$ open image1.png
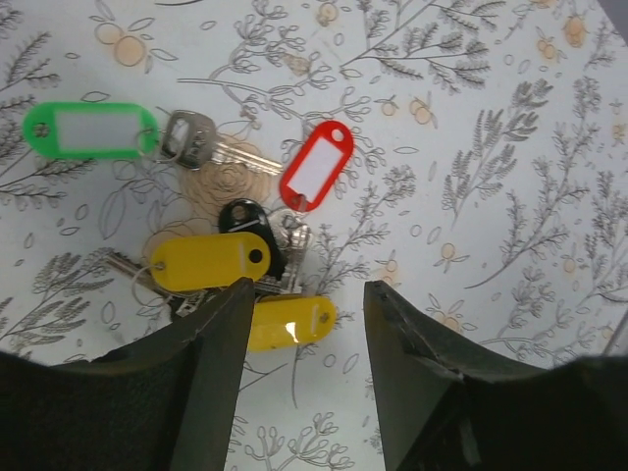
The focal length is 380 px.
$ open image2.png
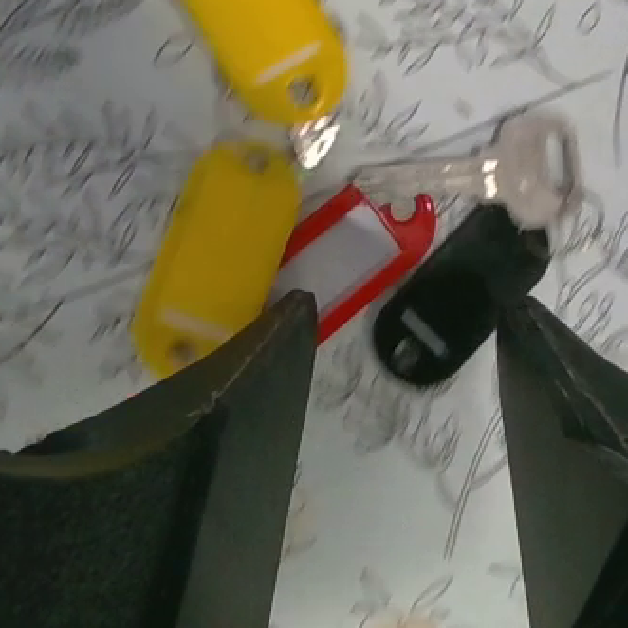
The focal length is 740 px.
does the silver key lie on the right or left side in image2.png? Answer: right
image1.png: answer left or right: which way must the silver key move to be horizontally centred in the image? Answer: right
